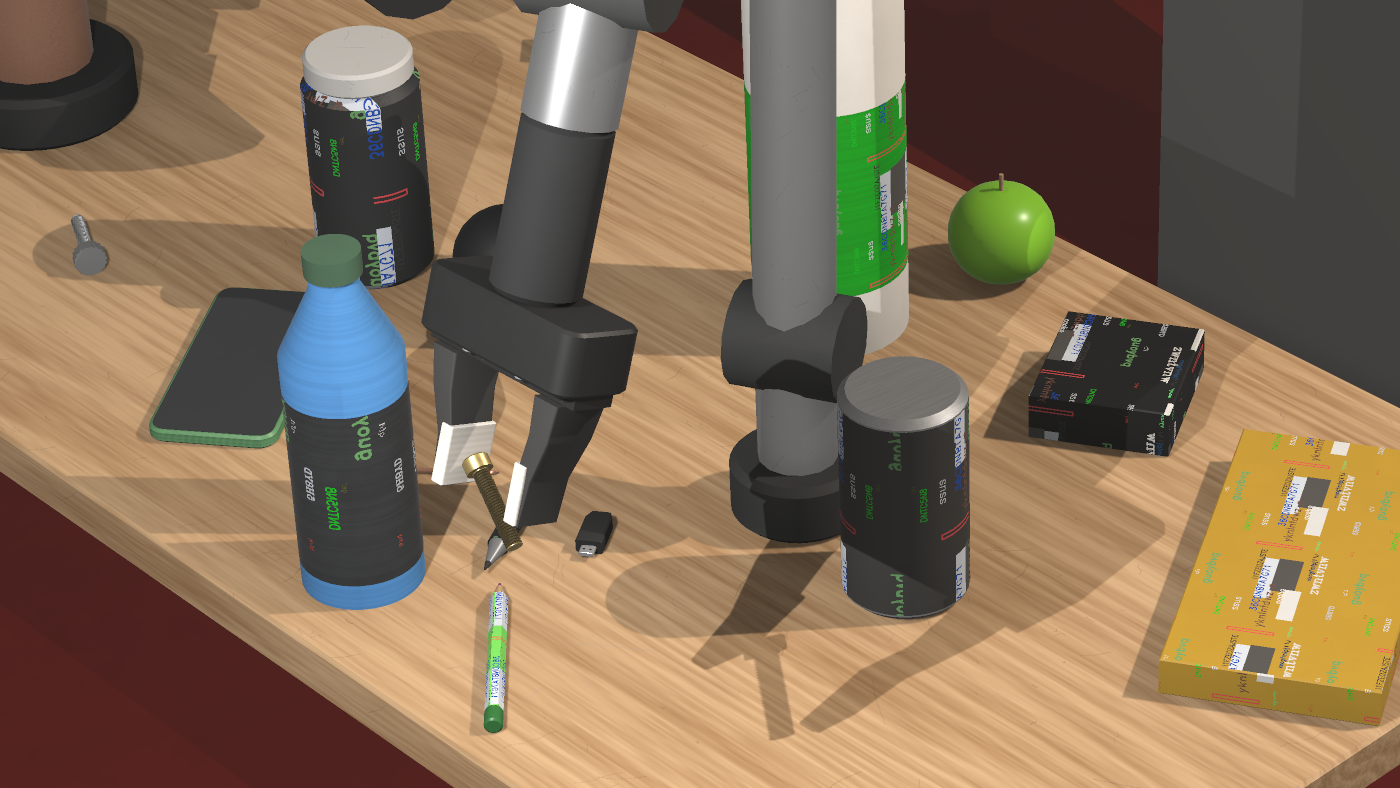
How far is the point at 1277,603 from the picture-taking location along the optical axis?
2.17 m

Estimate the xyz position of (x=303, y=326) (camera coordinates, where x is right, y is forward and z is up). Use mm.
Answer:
(-198, 2161, 34)

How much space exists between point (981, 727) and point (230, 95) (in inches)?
31.09

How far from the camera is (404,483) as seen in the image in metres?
2.21

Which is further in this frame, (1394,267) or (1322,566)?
(1394,267)

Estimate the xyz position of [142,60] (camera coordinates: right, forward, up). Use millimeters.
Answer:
(-352, 2735, 210)

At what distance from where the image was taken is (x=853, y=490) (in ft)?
7.13

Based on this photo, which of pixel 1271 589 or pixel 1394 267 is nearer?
pixel 1271 589

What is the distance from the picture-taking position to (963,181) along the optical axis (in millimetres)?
4333

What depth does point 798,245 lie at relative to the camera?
2185mm

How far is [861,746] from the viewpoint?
83.53 inches

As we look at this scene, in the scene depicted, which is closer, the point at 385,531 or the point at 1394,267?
the point at 385,531

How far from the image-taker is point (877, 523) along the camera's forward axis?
217.4 cm

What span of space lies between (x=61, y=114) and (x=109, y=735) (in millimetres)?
1103

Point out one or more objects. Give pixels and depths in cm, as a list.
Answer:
- bolt (86, 249): 251.0 cm
- jar (368, 149): 243.8 cm

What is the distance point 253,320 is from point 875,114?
38.3cm

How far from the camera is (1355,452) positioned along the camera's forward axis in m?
2.28

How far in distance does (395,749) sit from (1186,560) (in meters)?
1.46
